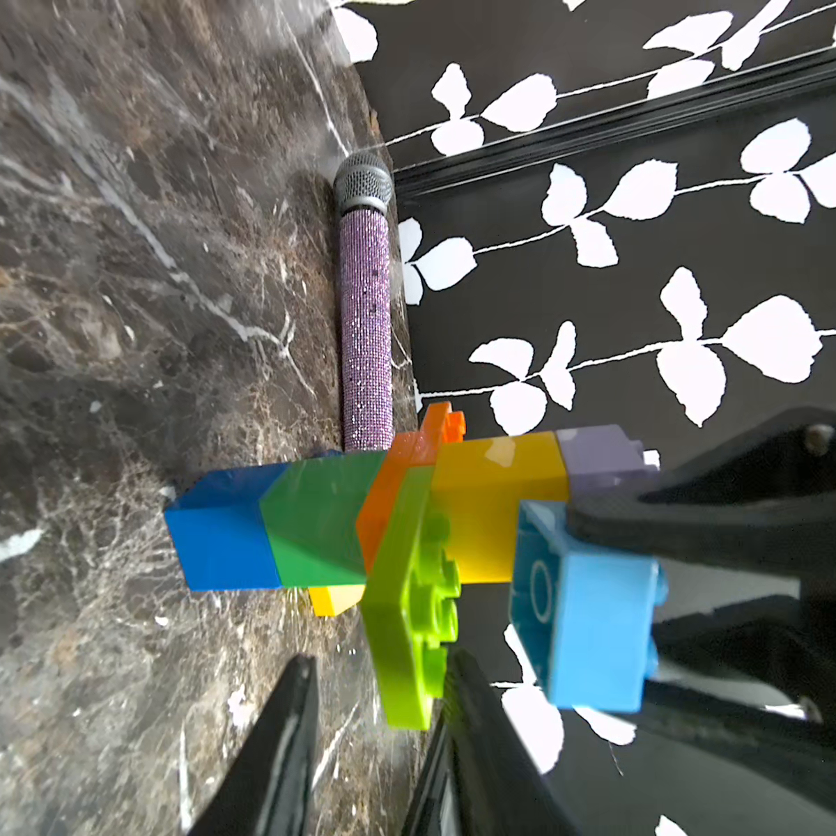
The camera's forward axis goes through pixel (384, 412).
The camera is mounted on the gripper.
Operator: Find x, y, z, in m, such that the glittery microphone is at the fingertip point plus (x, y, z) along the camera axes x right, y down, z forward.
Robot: -0.005, -0.106, 0.260
